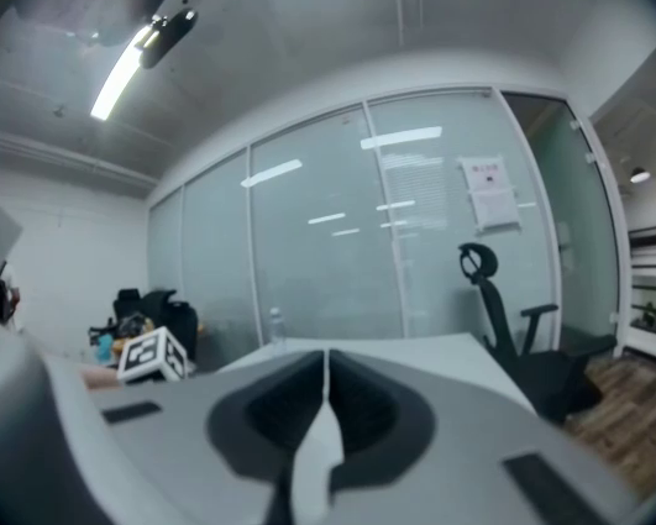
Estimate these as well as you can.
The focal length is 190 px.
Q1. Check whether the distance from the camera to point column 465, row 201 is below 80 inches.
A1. yep

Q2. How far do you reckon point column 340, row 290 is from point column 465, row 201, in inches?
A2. The estimated distance from point column 465, row 201 to point column 340, row 290 is 38.2 inches.

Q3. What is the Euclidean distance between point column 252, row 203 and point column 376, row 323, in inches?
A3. The 3D distance between point column 252, row 203 and point column 376, row 323 comes to 52.2 inches.

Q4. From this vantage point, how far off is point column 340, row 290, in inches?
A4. Looking through the camera, point column 340, row 290 is about 47.0 inches away.

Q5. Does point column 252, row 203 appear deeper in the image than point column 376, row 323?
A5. yep

